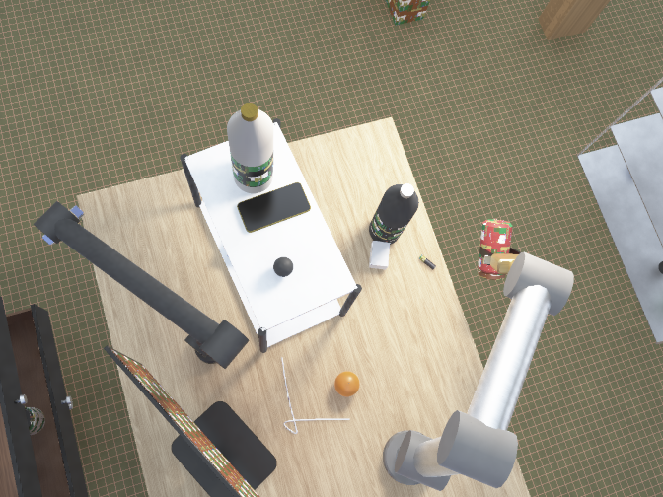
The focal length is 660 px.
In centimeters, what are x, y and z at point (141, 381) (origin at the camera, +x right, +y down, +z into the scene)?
(-35.7, 25.0, 125.9)

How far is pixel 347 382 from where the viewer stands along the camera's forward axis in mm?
1630

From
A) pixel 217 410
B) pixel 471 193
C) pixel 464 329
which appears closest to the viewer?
pixel 217 410

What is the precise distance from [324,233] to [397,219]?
0.701 feet

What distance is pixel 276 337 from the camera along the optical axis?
1.686 m

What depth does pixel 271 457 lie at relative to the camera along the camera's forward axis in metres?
1.614

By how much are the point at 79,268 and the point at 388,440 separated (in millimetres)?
1491

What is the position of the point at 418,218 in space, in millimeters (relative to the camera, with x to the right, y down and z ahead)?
(241, -83, 1823)

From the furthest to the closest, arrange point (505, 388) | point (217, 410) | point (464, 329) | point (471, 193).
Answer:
point (471, 193), point (464, 329), point (217, 410), point (505, 388)

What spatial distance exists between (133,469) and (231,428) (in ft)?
3.172

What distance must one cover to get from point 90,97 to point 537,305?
7.081 feet

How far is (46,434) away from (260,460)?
2.919 feet

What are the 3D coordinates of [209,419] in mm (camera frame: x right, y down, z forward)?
(-296, 417, 1625)

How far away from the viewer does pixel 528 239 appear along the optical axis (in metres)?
2.766

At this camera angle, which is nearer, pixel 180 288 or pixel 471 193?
pixel 180 288

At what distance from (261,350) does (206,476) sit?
0.323 meters

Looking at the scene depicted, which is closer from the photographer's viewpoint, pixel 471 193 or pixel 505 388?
pixel 505 388

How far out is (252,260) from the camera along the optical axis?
1425 mm

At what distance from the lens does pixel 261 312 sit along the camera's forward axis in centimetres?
139.8

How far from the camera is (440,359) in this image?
5.657 ft

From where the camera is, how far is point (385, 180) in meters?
1.843

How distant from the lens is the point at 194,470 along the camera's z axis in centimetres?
159.1
